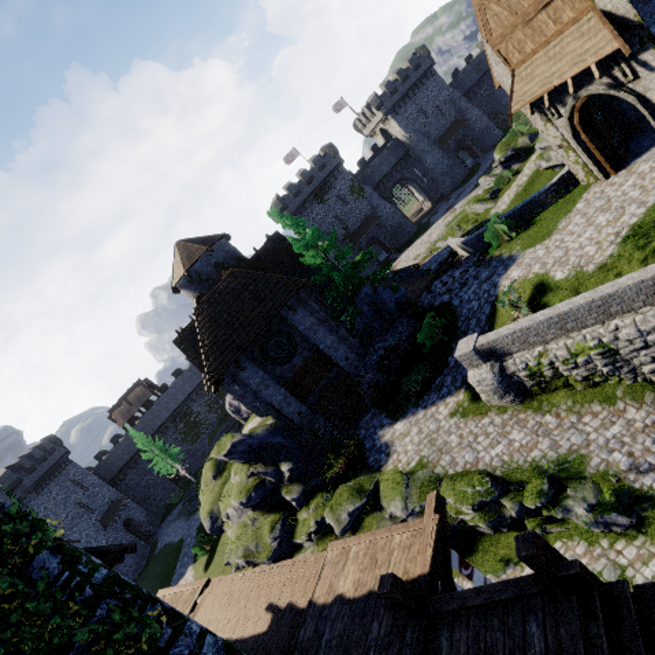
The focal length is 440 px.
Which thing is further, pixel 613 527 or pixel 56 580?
pixel 613 527

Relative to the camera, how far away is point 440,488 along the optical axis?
55.6ft

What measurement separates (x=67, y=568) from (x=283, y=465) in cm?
1403

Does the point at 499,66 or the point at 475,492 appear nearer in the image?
the point at 475,492

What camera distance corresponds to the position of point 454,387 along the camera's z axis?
1912 centimetres

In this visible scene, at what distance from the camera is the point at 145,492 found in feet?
209

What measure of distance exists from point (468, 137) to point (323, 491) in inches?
2296

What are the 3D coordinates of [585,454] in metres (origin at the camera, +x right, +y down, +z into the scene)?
(8.41, 4.09, 13.74)

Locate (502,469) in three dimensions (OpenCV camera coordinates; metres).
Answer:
(6.35, 5.09, 15.55)

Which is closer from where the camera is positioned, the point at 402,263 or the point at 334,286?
the point at 334,286

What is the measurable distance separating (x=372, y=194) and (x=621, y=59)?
4907 cm

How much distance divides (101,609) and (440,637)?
20.5 ft

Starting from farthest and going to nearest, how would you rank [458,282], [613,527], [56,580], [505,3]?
[458,282] > [505,3] > [613,527] > [56,580]

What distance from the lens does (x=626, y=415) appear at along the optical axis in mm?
13778

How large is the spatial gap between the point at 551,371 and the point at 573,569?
34.2 feet

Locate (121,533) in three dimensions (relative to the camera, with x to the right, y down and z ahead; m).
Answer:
(-22.92, 23.01, 52.47)

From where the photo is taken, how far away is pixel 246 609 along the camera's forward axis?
1393 cm

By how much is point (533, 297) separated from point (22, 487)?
171 feet

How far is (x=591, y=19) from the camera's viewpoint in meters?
12.6

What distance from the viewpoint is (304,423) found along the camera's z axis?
78.1 feet

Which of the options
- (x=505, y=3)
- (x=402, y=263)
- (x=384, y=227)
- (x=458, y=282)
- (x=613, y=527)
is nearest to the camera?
(x=613, y=527)

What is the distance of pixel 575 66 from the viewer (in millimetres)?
13755

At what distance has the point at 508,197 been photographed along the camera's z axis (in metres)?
31.7
